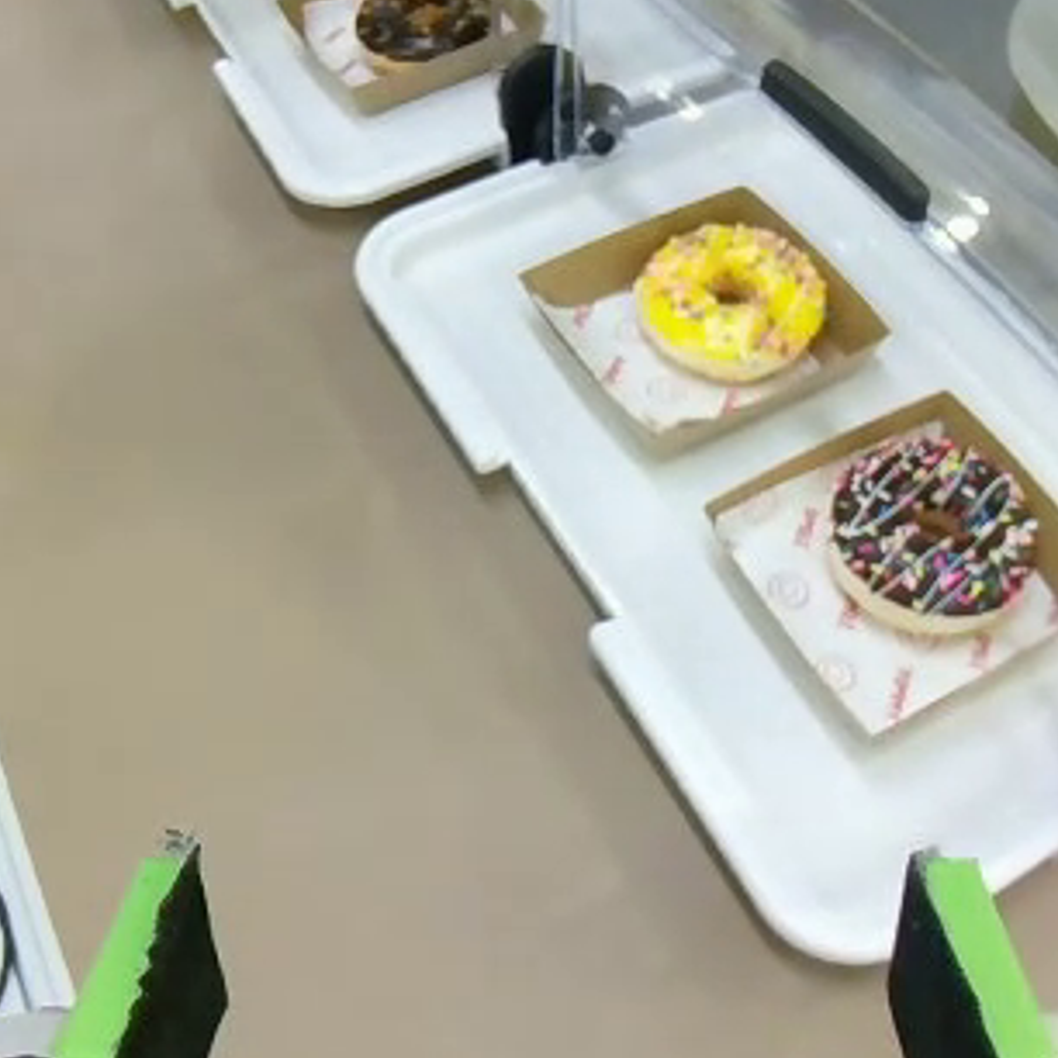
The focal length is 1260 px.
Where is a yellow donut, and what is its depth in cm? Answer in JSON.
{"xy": [734, 299], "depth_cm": 62.2}
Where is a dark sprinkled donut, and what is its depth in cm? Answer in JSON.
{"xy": [420, 15], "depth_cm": 77.9}
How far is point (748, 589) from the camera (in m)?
0.549
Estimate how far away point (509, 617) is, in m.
0.558
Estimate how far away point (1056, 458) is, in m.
0.571
